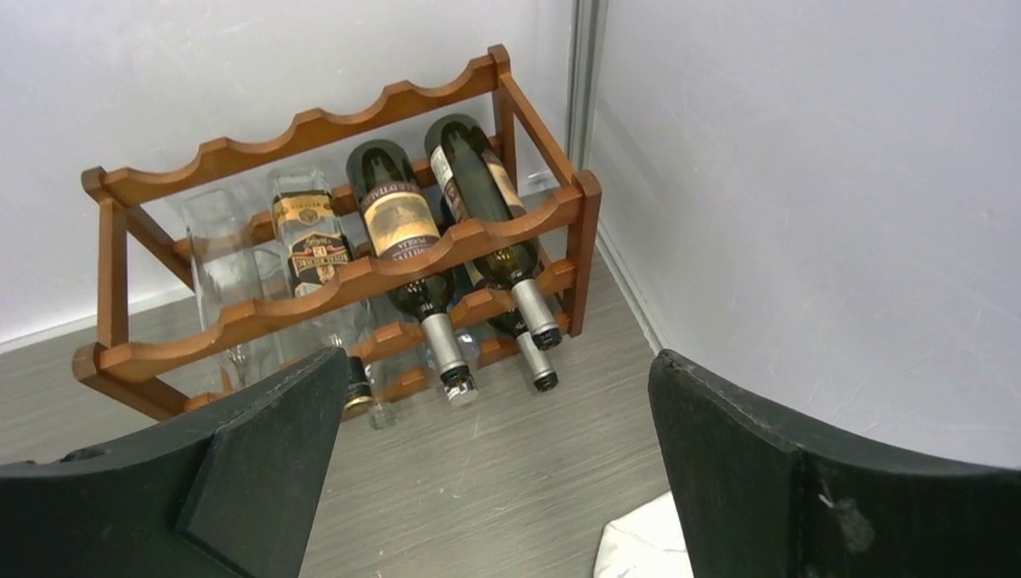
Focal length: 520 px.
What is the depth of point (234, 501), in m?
0.089
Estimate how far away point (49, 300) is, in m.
0.692
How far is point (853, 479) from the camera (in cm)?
6.2
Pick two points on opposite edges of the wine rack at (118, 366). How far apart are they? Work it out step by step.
Actual size ~ 43.7 cm
Edges: (99, 279), (595, 178)
Size in pixels = sqrt((595 - 99)**2 + (279 - 178)**2) = 506 px
